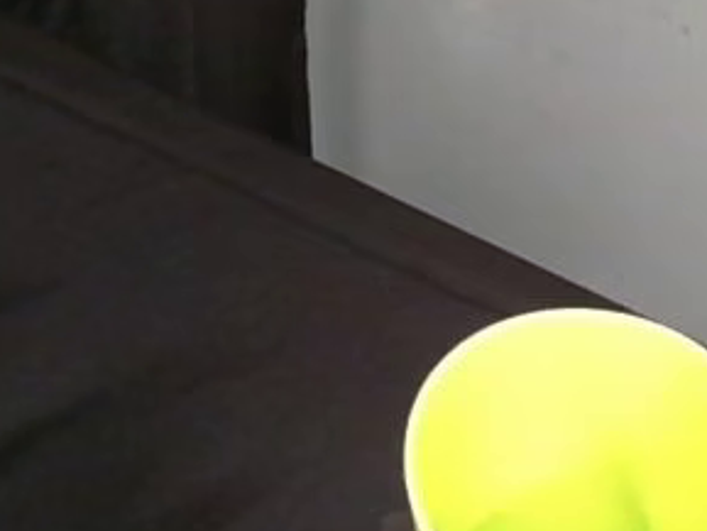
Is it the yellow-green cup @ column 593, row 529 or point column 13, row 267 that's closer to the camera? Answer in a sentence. Measured from the camera, the closer of the yellow-green cup @ column 593, row 529 and point column 13, row 267 is the yellow-green cup @ column 593, row 529.
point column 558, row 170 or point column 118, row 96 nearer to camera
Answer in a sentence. Comparing point column 558, row 170 with point column 118, row 96, the nearer to the camera is point column 118, row 96.
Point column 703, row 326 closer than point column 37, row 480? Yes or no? No.
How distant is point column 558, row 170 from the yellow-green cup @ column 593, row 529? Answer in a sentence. The Euclidean distance from the yellow-green cup @ column 593, row 529 to point column 558, row 170 measures 64.3 centimetres.
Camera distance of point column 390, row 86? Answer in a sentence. Point column 390, row 86 sits 90.7 centimetres from the camera.
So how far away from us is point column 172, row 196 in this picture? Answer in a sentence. The estimated depth of point column 172, row 196 from the camera is 55.3 centimetres.
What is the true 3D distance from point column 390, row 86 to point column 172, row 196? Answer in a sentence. In the real scene, point column 390, row 86 and point column 172, row 196 are separated by 40.0 centimetres, point to point.
